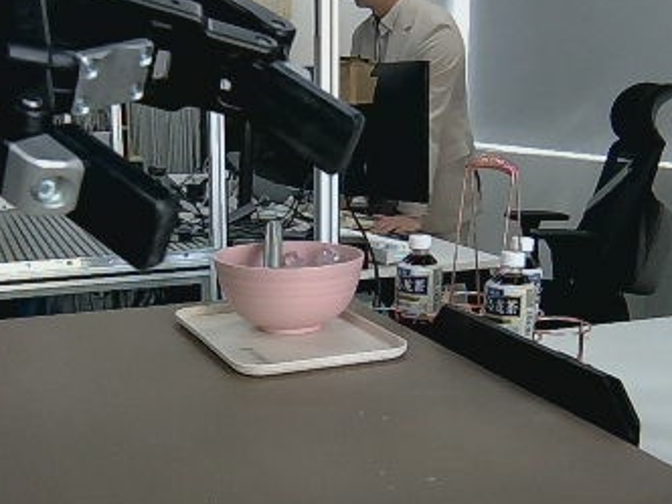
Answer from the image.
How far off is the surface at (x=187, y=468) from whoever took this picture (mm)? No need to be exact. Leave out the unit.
779

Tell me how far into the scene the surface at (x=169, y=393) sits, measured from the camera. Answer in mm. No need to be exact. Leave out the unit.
970

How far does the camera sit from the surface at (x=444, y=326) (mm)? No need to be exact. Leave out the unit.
1164

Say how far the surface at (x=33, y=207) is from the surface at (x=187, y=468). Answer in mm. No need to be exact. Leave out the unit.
526

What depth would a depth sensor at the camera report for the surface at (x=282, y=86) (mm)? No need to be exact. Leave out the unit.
356

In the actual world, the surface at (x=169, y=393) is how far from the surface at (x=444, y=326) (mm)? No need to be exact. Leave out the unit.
370

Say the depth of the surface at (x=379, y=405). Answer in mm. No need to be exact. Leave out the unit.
935

